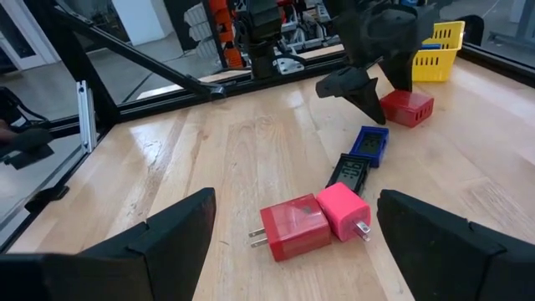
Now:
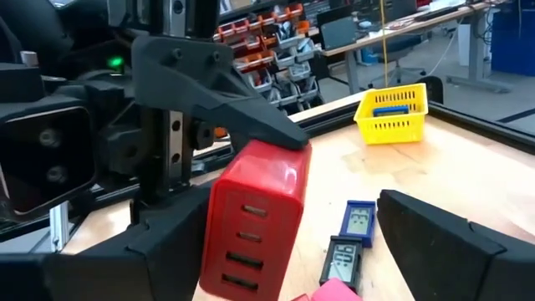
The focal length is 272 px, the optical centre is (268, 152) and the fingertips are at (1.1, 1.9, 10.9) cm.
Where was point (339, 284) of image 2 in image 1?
[345, 187]
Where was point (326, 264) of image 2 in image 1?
[333, 175]
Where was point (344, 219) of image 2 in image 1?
[356, 142]
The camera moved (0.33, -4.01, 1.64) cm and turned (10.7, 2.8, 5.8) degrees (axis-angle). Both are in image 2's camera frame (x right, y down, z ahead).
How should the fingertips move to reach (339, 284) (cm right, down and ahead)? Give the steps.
Same point in image 1: (345, 187)
Lens distortion: small
With the camera's turn undone = (345, 187) rotated by (-10.7, -2.8, -5.8) degrees = (339, 232)
Parallax in y = 232 − 284 = -52 px
Pixels from centre = 232 − 152 = 80 px
Depth = (focal length × move down − pixels from centre × move ahead) / parallax = (272 × (-4.01) − 80 × 1.64) / (-52) = (-1090.72 − 131.2) / (-52) = -1221.92 / (-52) = 23.5 cm
Right of the camera = (x − centre x) × depth / focal length = (339 − 268) × 23.5 / 272 = 6.1 cm
Down from the camera = (y − centre y) × depth / focal length = (284 − 152) × 23.5 / 272 = 11.4 cm
Offset = (right, down, depth) − fingertips = (6.1, 11.4, 23.5) − (1.1, 1.9, 10.9) = (5.0, 9.5, 12.6) cm
Would closing now pinch that exact spot? no
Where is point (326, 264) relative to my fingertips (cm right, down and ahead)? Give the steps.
Same point in image 1: (333, 175)
Lens distortion: small
With the camera's turn undone = (333, 175) rotated by (-10.7, -2.8, -5.8) degrees = (326, 221)
Parallax in y = 221 − 264 = -43 px
Pixels from centre = 221 − 152 = 69 px
Depth = (focal length × move down − pixels from centre × move ahead) / parallax = (272 × (-4.01) − 69 × 1.64) / (-43) = (-1090.72 − 113.16) / (-43) = -1203.88 / (-43) = 28.0 cm
Right of the camera = (x − centre x) × depth / focal length = (326 − 268) × 28.0 / 272 = 6.0 cm
Down from the camera = (y − centre y) × depth / focal length = (264 − 152) × 28.0 / 272 = 11.5 cm
Offset = (right, down, depth) − fingertips = (6.0, 11.5, 28.0) − (1.1, 1.9, 10.9) = (4.9, 9.6, 17.1) cm
Would closing now pinch that exact spot? no
